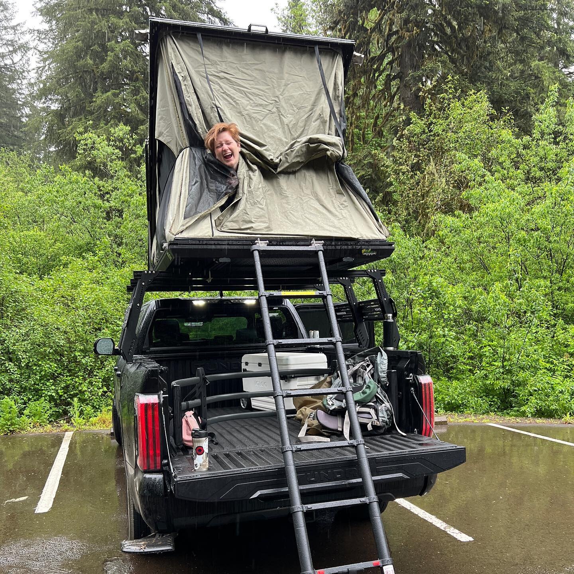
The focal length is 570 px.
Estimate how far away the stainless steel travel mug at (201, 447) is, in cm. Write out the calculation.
Opposite edges: (199, 428), (202, 470)
True span ≈ 23.9 cm
Span in the image = √((202 - 199)² + (470 - 428)²) = 42 px
Distance from the camera = focal length × true span / span in the image = 570 × 23.9 / 42 = 324.4 cm
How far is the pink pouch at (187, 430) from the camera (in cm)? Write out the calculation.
Opposite edges: (193, 411), (182, 443)
True span ≈ 21.6 cm
Span in the image = √((193 - 182)² + (443 - 411)²) = 34 px
Distance from the camera = focal length × true span / span in the image = 570 × 21.6 / 34 = 362.1 cm
